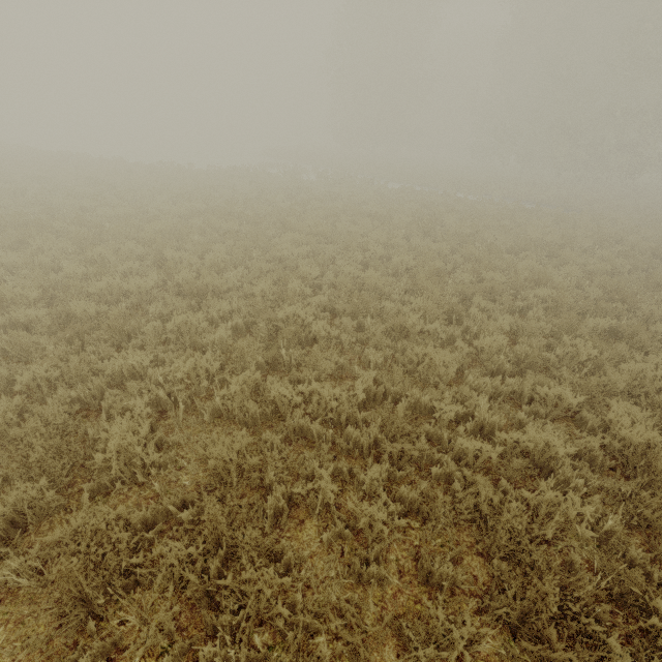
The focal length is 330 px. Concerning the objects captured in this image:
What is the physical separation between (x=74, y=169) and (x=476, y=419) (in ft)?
88.0

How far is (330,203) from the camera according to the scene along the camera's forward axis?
16.1 m

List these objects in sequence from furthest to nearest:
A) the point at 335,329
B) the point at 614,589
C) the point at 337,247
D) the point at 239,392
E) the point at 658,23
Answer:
the point at 658,23, the point at 337,247, the point at 335,329, the point at 239,392, the point at 614,589

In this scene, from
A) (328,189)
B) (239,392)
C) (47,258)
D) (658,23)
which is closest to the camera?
(239,392)

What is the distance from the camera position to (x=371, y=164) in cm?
3228

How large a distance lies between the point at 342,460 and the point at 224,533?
145cm

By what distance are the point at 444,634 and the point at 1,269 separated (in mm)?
10055

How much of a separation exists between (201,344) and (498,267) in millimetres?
8665

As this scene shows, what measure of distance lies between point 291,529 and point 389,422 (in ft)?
5.61

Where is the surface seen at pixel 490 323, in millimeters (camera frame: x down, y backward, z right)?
(-147, -6285, 3035)

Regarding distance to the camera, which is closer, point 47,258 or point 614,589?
point 614,589

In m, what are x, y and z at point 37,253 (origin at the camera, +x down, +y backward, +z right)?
(-1.96, -8.42, -7.46)

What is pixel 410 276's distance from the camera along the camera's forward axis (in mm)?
8891

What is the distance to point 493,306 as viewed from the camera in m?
7.54

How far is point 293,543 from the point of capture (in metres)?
3.32

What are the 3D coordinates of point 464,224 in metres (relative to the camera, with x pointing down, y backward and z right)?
(-4.34, -13.55, 5.49)

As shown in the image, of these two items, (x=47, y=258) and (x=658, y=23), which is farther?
(x=658, y=23)

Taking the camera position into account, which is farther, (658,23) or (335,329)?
(658,23)

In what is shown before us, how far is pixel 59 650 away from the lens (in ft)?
8.40

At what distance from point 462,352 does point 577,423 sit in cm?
198

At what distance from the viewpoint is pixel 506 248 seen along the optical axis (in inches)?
466
